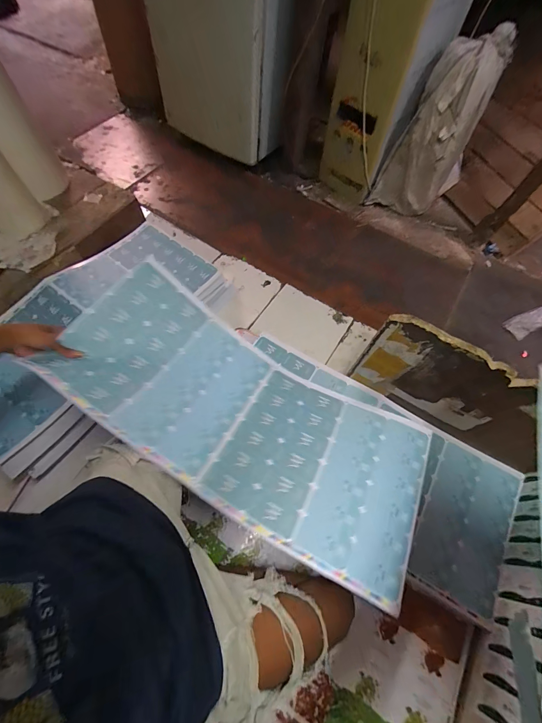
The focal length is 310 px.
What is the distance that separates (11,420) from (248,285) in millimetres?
852

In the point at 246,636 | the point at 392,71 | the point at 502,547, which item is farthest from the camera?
the point at 392,71

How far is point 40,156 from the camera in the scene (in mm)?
1122

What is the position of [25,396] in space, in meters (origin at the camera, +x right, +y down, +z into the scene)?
(-0.645, 0.091, 0.806)

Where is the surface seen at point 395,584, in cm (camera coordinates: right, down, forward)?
(20.9, 37.4, 51.4)

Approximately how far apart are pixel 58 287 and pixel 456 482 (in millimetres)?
1229

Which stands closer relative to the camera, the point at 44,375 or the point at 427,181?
the point at 44,375

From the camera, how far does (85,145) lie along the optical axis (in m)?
1.534

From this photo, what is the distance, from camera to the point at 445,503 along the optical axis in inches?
29.58

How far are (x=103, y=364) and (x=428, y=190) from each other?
1.448 m

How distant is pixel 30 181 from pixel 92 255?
0.413m

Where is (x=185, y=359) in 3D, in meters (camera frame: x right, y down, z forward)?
(-0.197, -0.004, 0.706)

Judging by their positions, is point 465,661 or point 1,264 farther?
point 1,264

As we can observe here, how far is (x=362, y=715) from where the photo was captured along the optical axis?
0.608 meters

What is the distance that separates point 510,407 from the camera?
0.646 metres

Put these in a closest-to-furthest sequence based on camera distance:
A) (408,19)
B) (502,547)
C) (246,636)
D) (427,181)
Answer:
(246,636) < (502,547) < (408,19) < (427,181)

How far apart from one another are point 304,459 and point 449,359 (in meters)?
0.365

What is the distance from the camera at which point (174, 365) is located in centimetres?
69.2

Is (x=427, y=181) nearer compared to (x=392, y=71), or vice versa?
(x=392, y=71)

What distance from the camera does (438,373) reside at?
2.229 feet

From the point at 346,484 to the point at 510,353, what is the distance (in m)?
0.931

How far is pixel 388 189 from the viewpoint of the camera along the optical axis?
140.7 centimetres

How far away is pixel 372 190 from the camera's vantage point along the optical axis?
1.408m
